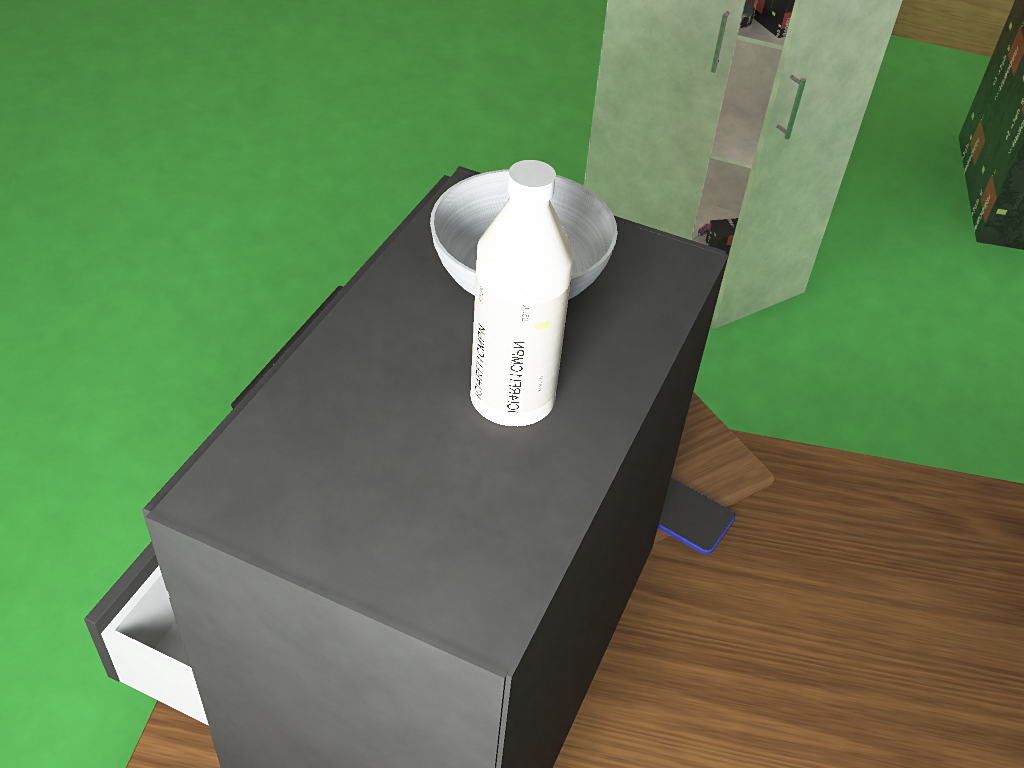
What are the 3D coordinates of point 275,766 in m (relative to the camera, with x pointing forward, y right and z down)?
(0.939, -0.206, 0.334)

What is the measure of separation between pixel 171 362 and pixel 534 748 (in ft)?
5.49

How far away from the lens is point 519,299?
28.18 inches

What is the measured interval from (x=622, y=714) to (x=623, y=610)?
123 millimetres

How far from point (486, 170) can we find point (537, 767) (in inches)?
85.07

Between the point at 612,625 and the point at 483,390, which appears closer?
the point at 483,390

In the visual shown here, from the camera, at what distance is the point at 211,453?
770 millimetres

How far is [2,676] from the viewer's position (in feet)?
5.93

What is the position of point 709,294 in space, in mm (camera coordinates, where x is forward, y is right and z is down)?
(932, 171, -78)

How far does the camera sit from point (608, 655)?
1.18 metres

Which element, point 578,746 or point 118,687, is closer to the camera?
point 578,746

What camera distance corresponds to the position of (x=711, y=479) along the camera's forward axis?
1365 mm

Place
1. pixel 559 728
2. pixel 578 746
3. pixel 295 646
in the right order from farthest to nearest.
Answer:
pixel 578 746
pixel 559 728
pixel 295 646

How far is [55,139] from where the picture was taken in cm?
289.5

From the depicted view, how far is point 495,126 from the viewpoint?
3.07 metres

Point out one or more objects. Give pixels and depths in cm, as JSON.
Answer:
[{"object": "bottle", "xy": [521, 301], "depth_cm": 71.7}]

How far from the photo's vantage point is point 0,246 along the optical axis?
8.451ft

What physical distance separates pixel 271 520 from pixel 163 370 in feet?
5.58
